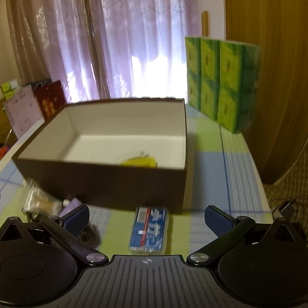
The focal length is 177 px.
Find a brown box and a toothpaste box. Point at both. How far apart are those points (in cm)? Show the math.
Brown box: pixel (110, 182), depth ≈ 26.8 cm
Toothpaste box: pixel (149, 230), depth ≈ 25.3 cm
Gap in the image plane ≈ 9.3 cm
Depth gap = 26.8 - 25.3 = 1.5 cm
Total distance = √(gap in the image plane² + depth gap²) = √(9.3² + 1.5²) = 9.4 cm
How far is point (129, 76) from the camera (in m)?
1.336
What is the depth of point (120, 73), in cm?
131.7
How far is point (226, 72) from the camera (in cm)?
38.4
